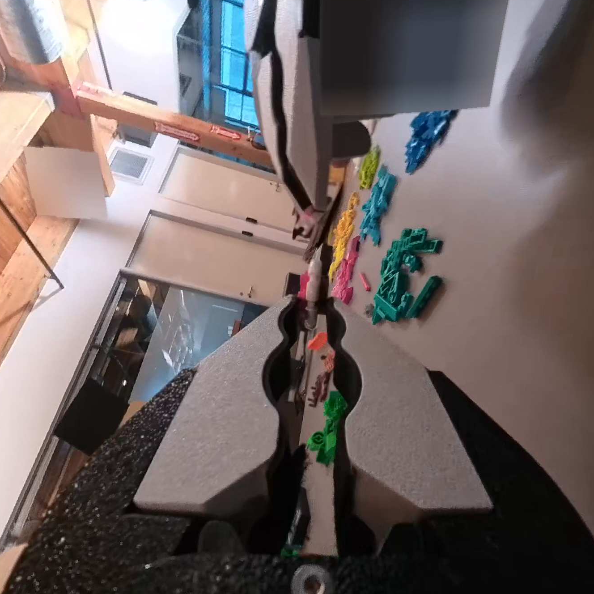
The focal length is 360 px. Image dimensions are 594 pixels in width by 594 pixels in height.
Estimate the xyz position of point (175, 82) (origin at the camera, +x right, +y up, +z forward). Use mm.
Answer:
(-1515, 2653, 4962)

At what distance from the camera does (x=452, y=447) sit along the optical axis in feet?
0.231

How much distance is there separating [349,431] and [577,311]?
9.5 cm

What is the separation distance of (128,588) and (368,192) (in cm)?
47.7

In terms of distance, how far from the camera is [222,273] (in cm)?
473.0

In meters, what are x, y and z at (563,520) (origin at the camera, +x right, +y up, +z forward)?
(0.046, -0.038, 0.056)

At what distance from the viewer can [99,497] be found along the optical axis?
6.2 cm

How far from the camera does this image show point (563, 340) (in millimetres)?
117

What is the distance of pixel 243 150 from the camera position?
390.2cm

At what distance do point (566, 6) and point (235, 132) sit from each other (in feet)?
13.482

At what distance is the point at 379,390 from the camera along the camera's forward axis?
8.6cm

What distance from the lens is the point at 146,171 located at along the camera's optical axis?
16.865 feet

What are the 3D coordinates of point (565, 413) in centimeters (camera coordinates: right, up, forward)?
(8.6, -3.7, 10.8)

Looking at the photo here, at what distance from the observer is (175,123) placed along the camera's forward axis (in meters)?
3.818

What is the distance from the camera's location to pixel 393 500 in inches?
2.39
